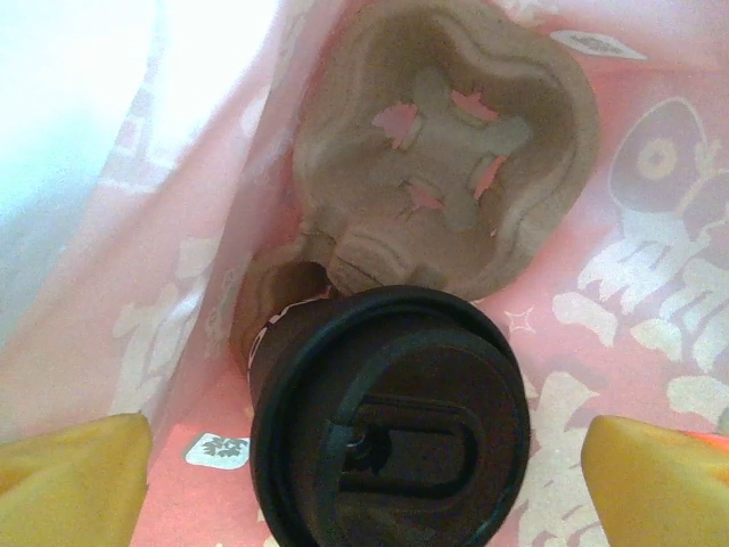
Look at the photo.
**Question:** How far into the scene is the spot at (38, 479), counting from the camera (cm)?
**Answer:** approximately 6.5 centimetres

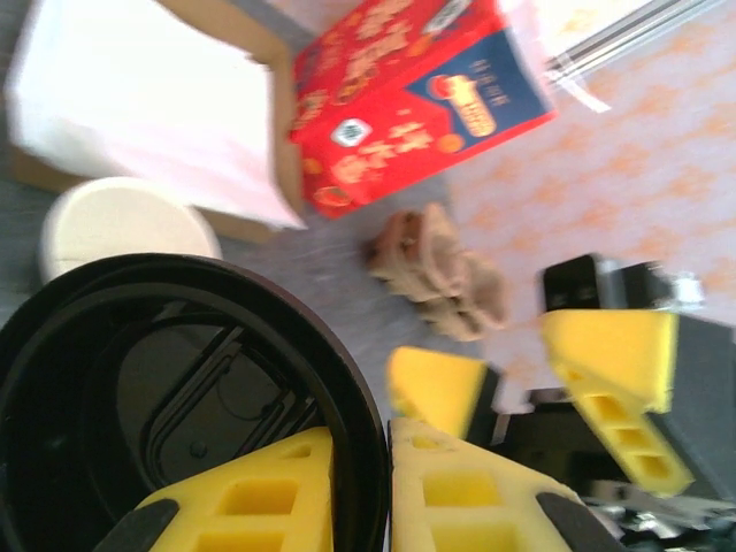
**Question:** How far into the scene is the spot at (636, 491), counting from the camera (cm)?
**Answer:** approximately 18.2 centimetres

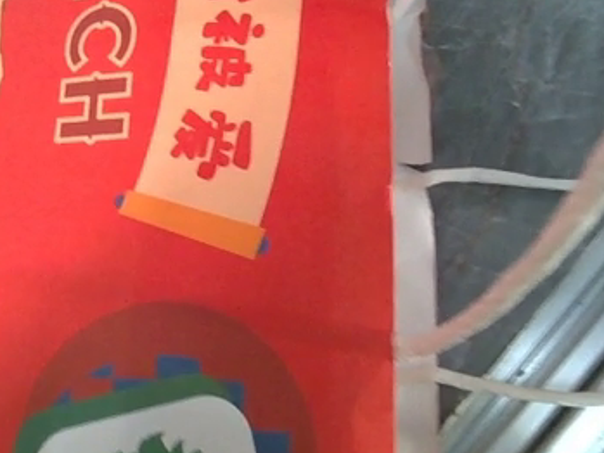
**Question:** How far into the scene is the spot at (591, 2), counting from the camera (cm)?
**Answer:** approximately 24.5 centimetres

